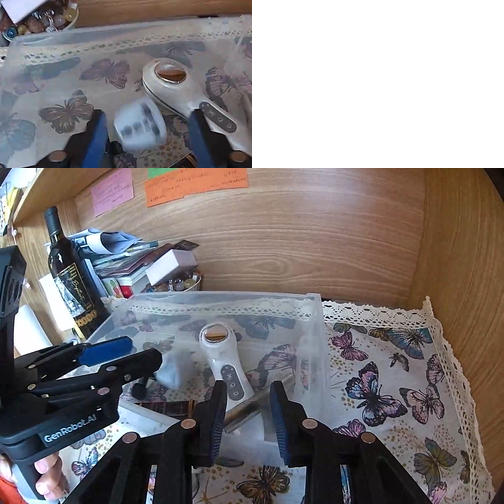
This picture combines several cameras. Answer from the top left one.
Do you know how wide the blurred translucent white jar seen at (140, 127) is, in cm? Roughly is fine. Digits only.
4

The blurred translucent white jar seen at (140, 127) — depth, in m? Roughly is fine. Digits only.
0.16

